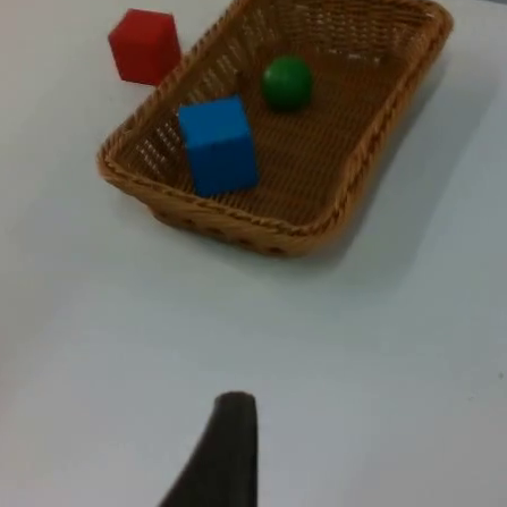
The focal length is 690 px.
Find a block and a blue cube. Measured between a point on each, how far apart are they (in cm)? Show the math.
Block: at (145, 42), depth ≈ 63.1 cm
Blue cube: at (216, 127), depth ≈ 50.7 cm
Difference in the image plane ≈ 12.0 cm
Depth difference = 63.1 - 50.7 = 12.4 cm
Straight-line distance = √(difference in the image plane² + depth difference²) = √(12.0² + 12.4²) = 17.3 cm
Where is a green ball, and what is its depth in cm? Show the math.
Pixel: (286, 86)
Edge pixels: (286, 56), (286, 110)
Apparent span = 110 - 56 = 54 px
Physical span ≈ 4.5 cm
Depth = focal length × physical span / apparent span = 690 × 4.5 / 54 = 57.5 cm
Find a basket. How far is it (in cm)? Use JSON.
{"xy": [369, 42], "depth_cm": 63.0}
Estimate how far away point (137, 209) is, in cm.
56.0
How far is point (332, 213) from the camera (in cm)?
45.9
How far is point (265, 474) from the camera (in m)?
0.405
